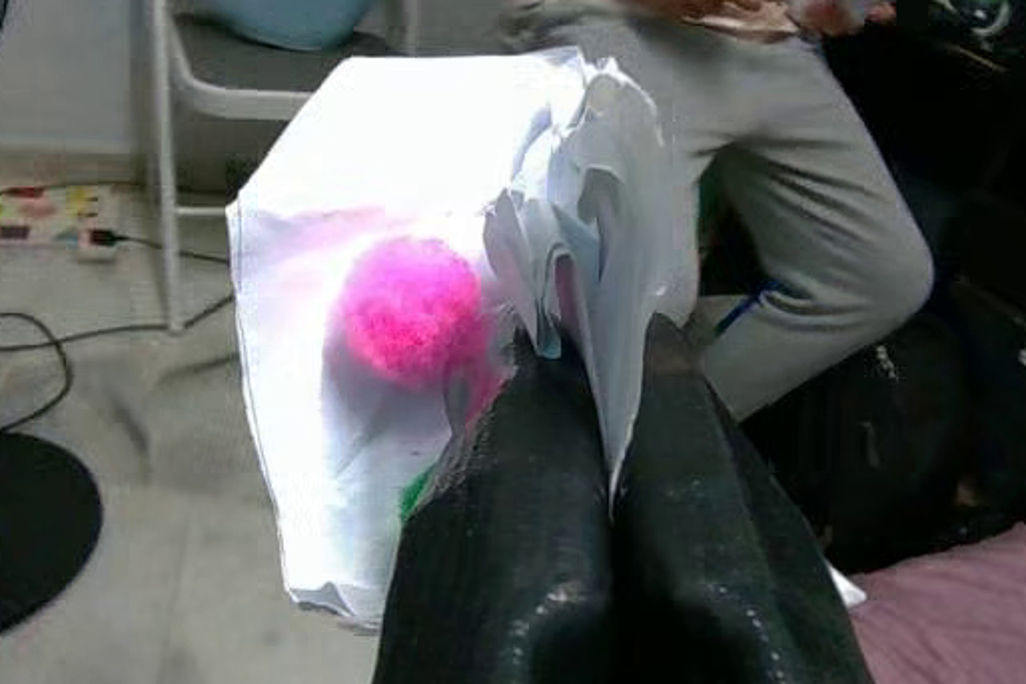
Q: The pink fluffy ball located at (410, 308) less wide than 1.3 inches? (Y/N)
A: Y
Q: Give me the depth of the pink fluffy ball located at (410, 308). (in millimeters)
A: 116
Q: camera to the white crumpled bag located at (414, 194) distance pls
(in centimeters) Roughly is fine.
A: 12
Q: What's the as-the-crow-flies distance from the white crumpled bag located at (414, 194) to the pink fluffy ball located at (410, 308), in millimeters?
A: 18
